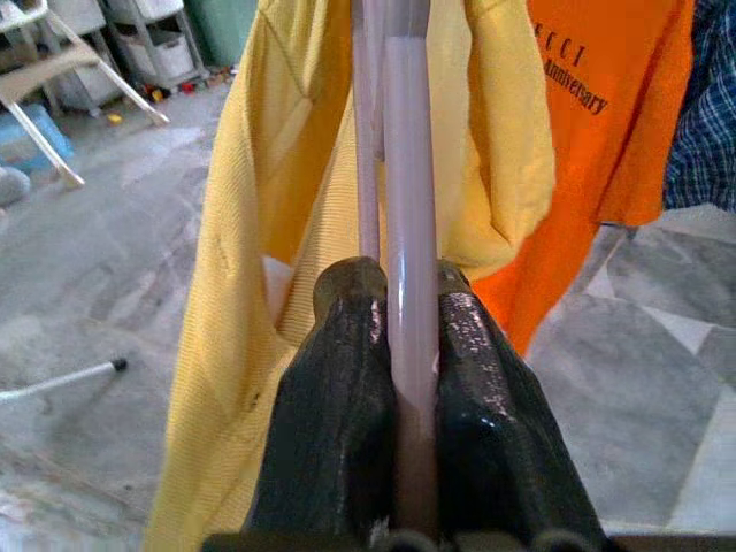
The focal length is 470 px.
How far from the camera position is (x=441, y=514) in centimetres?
6.4

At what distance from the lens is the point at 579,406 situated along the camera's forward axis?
907 millimetres

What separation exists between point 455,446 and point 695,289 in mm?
1274

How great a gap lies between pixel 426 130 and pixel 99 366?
114.5 cm

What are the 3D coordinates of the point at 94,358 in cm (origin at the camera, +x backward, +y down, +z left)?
(-109.1, 19.9, 64.3)

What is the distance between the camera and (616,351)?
985 mm

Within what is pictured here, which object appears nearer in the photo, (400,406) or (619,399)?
(400,406)

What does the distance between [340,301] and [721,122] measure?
67.8cm

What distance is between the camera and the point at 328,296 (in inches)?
3.02

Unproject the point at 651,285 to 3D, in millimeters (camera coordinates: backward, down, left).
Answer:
(-1103, 28, -674)

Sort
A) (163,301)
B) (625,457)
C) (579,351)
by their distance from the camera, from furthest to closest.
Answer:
1. (163,301)
2. (579,351)
3. (625,457)

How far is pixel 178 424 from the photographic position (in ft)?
0.383

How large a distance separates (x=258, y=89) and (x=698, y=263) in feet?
4.305

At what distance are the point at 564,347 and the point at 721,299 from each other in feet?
1.316

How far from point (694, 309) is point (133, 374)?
4.173 feet

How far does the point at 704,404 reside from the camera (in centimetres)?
89.1

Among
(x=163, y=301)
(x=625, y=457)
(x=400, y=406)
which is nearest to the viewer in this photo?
(x=400, y=406)

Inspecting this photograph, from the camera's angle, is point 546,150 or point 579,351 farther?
point 579,351

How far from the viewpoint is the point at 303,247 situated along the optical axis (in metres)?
0.148

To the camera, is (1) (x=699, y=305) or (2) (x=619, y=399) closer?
(2) (x=619, y=399)

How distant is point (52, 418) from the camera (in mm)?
988

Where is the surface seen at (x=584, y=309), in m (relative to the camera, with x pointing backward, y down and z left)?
(-1.071, 0.084, -0.499)

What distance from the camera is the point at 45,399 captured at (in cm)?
102.2
